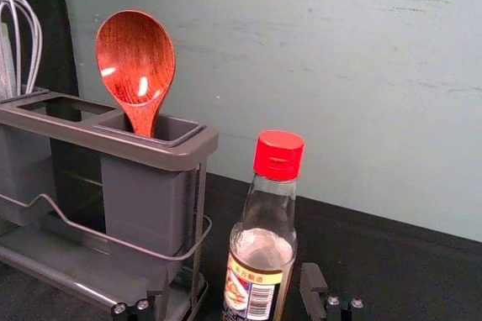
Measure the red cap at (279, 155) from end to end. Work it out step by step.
Real span ~ 2.8 cm
Opposite edges: (256, 151), (301, 159)
Span in pixels = sqrt((301 - 256)**2 + (159 - 151)**2) = 46 px
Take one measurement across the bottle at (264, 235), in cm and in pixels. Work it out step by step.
Real span ~ 4.4 cm
Opposite edges: (231, 232), (296, 239)
Span in pixels = sqrt((296 - 231)**2 + (239 - 232)**2) = 65 px
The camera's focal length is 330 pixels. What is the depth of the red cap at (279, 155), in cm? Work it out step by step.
Distance from the camera = focal length * real span / span in pixels = 330 * 2.8 / 46 = 20.1 cm
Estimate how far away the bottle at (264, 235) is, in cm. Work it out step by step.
Distance from the camera = focal length * real span / span in pixels = 330 * 4.4 / 65 = 22.3 cm
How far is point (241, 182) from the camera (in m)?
0.51
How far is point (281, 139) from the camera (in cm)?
20.7
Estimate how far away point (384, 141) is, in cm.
68.5
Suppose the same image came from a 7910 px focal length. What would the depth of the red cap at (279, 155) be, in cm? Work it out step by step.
Distance from the camera = focal length * real span / span in pixels = 7910 * 2.8 / 46 = 481.5 cm
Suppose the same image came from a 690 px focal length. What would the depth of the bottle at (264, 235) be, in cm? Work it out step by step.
Distance from the camera = focal length * real span / span in pixels = 690 * 4.4 / 65 = 46.7 cm
